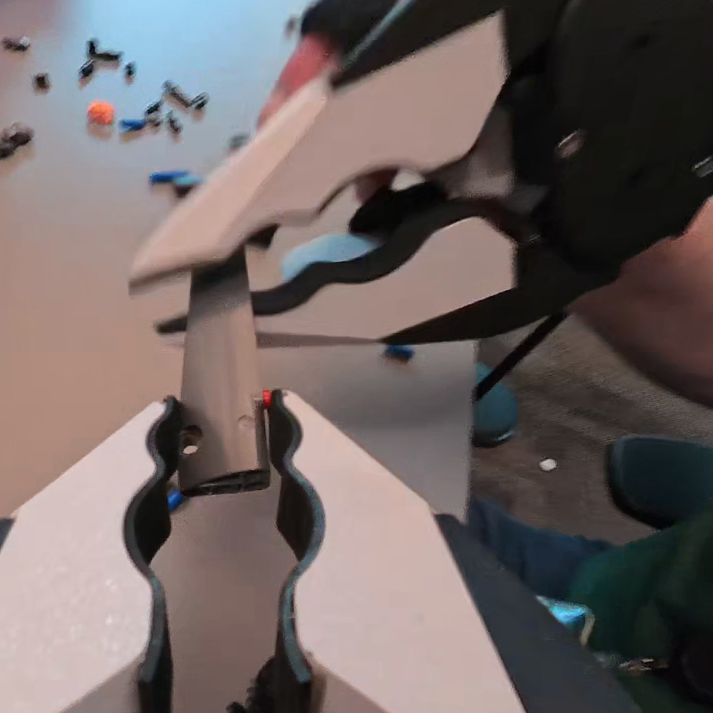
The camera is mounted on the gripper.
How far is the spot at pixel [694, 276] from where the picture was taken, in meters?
0.312 meters.
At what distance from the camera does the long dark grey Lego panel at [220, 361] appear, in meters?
0.145 meters.
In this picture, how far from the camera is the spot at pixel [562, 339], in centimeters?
185.8 centimeters.
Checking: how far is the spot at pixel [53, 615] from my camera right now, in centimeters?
6.4 centimeters.
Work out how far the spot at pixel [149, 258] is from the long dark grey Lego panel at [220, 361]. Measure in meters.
0.032 meters.
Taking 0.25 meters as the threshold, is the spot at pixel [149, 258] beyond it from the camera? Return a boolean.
False
